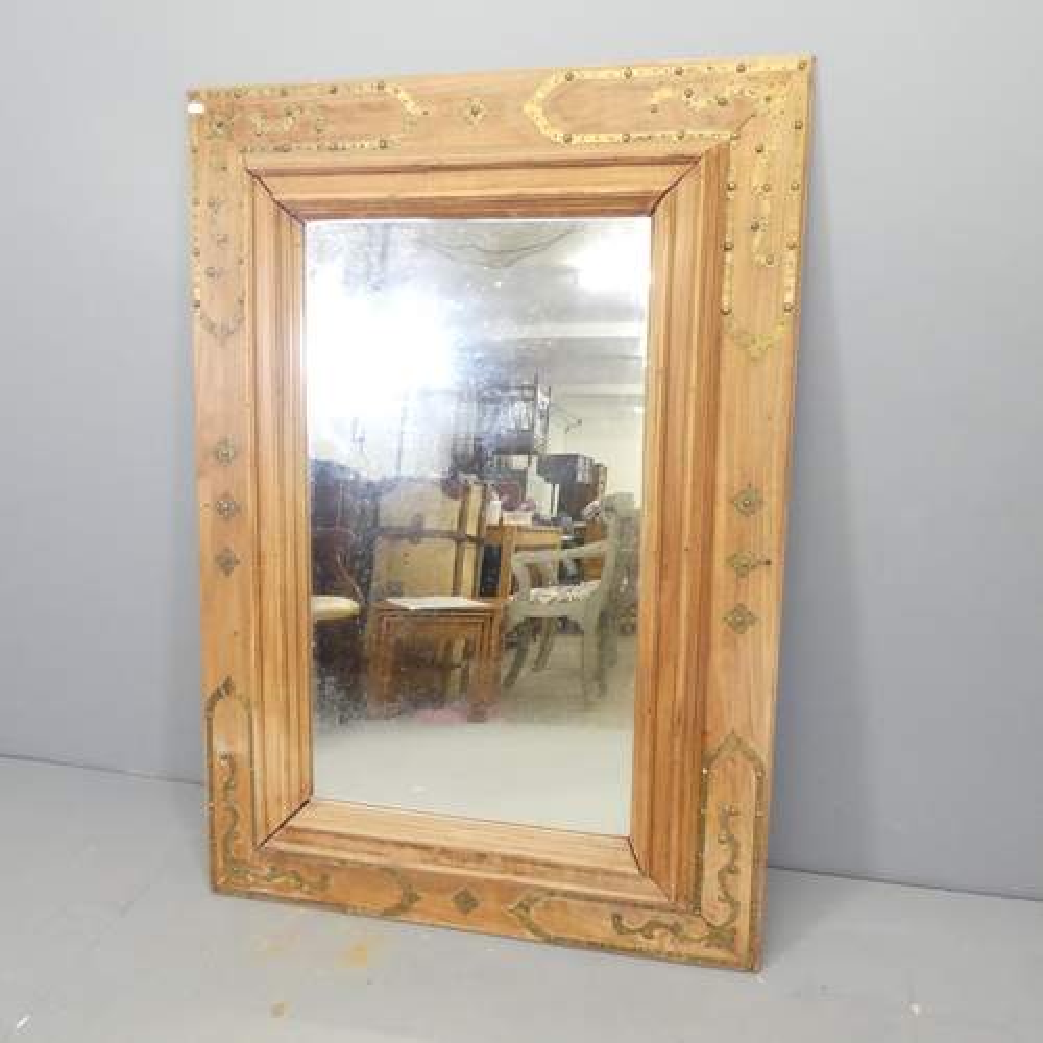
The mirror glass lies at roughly one hundred forty-five centimetres from the camera.
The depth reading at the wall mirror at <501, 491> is one hundred forty-four centimetres.
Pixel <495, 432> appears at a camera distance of one hundred forty-three centimetres.
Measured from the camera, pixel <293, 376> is one hundred forty-five centimetres away.
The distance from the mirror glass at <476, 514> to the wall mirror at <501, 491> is five centimetres.
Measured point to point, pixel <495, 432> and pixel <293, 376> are twenty-nine centimetres apart.
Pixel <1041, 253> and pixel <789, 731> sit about seventy-four centimetres from each other.
